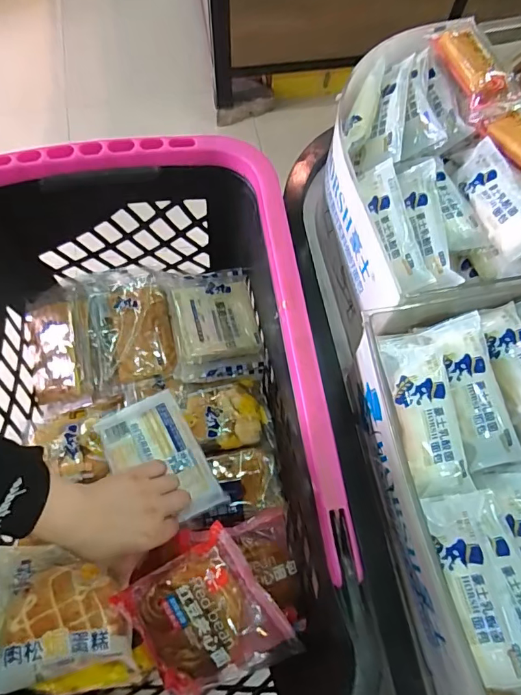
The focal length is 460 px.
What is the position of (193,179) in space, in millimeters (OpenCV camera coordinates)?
(-76, -191, 526)

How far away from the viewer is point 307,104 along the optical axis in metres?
1.575

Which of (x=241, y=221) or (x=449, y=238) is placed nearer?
(x=449, y=238)

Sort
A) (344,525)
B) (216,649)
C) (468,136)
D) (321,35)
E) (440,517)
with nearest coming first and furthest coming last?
(440,517), (344,525), (216,649), (468,136), (321,35)

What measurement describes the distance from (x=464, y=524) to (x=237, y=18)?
54.55 inches

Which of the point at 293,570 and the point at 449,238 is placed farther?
the point at 293,570

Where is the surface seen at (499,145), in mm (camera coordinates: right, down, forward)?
(217, -183, 420)

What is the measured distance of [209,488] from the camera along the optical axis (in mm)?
508

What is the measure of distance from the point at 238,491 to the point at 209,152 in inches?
14.72

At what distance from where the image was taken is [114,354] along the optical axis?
59.1 cm

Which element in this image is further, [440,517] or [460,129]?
[460,129]

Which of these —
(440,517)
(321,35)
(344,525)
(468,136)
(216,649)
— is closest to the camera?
(440,517)

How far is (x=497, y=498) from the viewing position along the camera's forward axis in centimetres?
34.7

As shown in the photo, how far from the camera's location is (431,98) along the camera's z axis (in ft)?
1.516

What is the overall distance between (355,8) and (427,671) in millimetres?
1455

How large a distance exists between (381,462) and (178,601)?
21.9 centimetres

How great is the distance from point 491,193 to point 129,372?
44.1cm

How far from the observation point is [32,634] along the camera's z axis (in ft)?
1.433

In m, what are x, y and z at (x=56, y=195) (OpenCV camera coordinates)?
(-0.230, -0.171, 0.521)

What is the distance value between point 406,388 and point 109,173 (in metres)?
0.389

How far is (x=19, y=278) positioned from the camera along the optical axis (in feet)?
1.979

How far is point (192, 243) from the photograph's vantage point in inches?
24.81

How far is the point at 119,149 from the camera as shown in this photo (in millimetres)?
488
